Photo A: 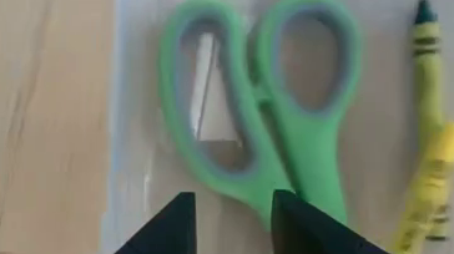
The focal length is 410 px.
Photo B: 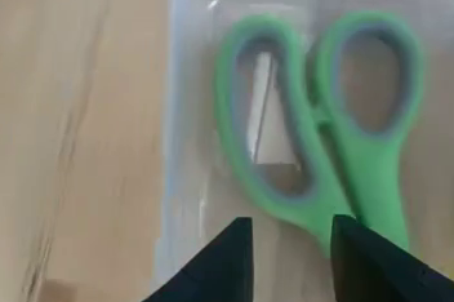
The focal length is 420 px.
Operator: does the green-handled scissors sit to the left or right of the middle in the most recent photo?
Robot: Right.
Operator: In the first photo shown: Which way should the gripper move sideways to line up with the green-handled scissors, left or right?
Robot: Right.
